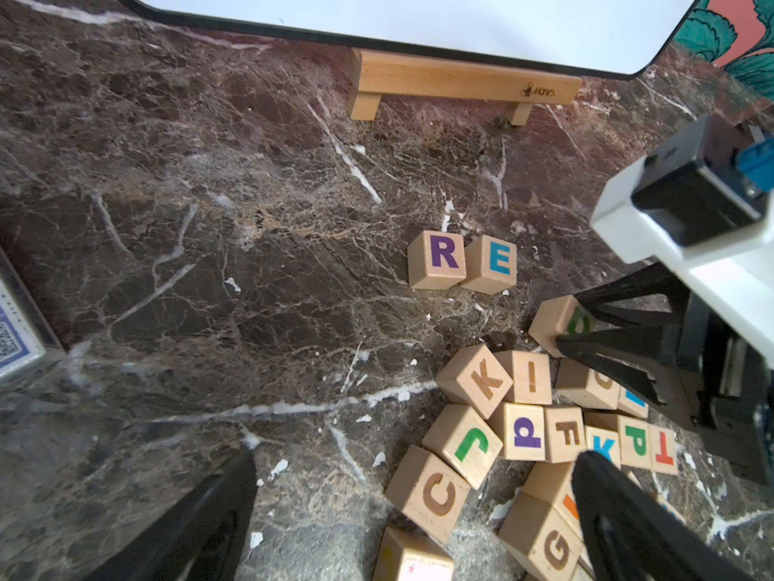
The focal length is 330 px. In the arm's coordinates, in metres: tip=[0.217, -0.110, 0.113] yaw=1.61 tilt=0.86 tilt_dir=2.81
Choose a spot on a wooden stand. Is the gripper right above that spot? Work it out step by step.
Wooden stand: at (383, 73)
Spot straight below the gripper: (338, 433)
Error right in the image ~ 0.003 m
Error up in the image ~ 0.191 m
Image right, in the arm's axes = (cos(yaw), sin(yaw)) = (cos(1.61), sin(1.61)) = (-0.039, 0.999)
Image up, in the arm's axes = (-sin(yaw), cos(yaw)) = (-0.999, -0.039)
Move = error right * image right + error up * image up = 0.003 * (-0.039, 0.999) + 0.191 * (-0.999, -0.039) = (-0.191, -0.004) m
New position = tip + move = (0.217, -0.110) + (-0.191, -0.004) = (0.026, -0.114) m
Length of the move = sqrt((-0.191)**2 + (-0.004)**2) = 0.191 m
Lined up (within 0.02 m)? 0.191 >= 0.02, so no
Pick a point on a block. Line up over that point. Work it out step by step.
Block: at (460, 436)
Spot straight below the gripper: (338, 433)
Error right in the image ~ 0.061 m
Error up in the image ~ -0.001 m
Image right, in the arm's axes = (cos(yaw), sin(yaw)) = (cos(1.61), sin(1.61)) = (-0.039, 0.999)
Image up, in the arm's axes = (-sin(yaw), cos(yaw)) = (-0.999, -0.039)
Move = error right * image right + error up * image up = 0.061 * (-0.039, 0.999) + (-0.001) * (-0.999, -0.039) = (-0.001, 0.061) m
New position = tip + move = (0.217, -0.110) + (-0.001, 0.061) = (0.216, -0.049) m
Length of the move = sqrt((-0.001)**2 + 0.061**2) = 0.061 m
Lined up already (within 0.02 m)? 0.061 >= 0.02, so no
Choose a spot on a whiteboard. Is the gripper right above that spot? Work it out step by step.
Whiteboard: at (576, 37)
Spot straight below the gripper: (338, 433)
Error right in the image ~ 0.155 m
Error up in the image ~ 0.268 m
Image right, in the arm's axes = (cos(yaw), sin(yaw)) = (cos(1.61), sin(1.61)) = (-0.039, 0.999)
Image up, in the arm's axes = (-sin(yaw), cos(yaw)) = (-0.999, -0.039)
Move = error right * image right + error up * image up = 0.155 * (-0.039, 0.999) + 0.268 * (-0.999, -0.039) = (-0.274, 0.144) m
New position = tip + move = (0.217, -0.110) + (-0.274, 0.144) = (-0.057, 0.034) m
Length of the move = sqrt((-0.274)**2 + 0.144**2) = 0.310 m
Lined up (within 0.02 m)? 0.310 >= 0.02, so no
